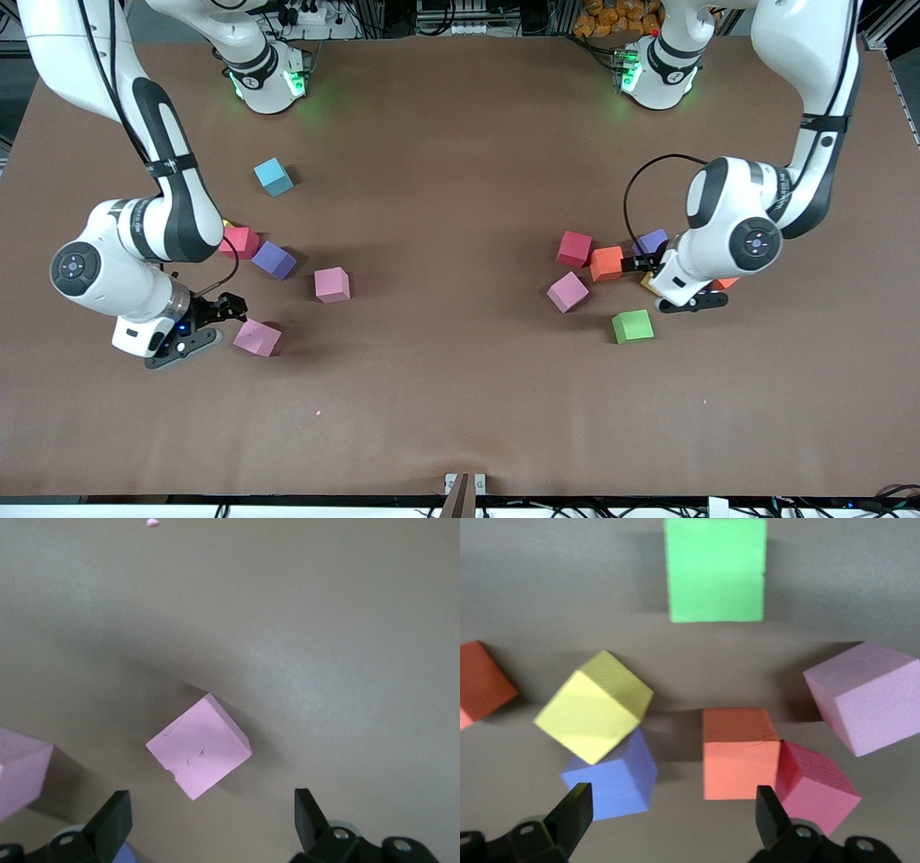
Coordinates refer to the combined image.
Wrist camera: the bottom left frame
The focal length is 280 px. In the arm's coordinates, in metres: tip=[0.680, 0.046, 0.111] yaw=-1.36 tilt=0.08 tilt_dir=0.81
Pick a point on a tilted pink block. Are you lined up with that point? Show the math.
Tilted pink block: at (199, 746)
Going straight down, the gripper lands at: (219, 766)
Offset right in the image: about -0.016 m
Offset up in the image: about 0.016 m
Image right, in the arm's axes = (cos(yaw), sin(yaw)) = (cos(-1.36), sin(-1.36)) = (0.209, -0.978)
Image up, in the arm's axes = (-sin(yaw), cos(yaw)) = (0.978, 0.209)
Move = offset right * image right + offset up * image up = -0.016 * (0.209, -0.978) + 0.016 * (0.978, 0.209) = (0.012, 0.019) m
New position = tip + move = (0.680, 0.046) + (0.012, 0.019) = (0.692, 0.065) m
Length of the move = sqrt(0.012^2 + 0.019^2) = 0.022 m
Lined up (within 0.02 m)? 0.022 >= 0.02, so no
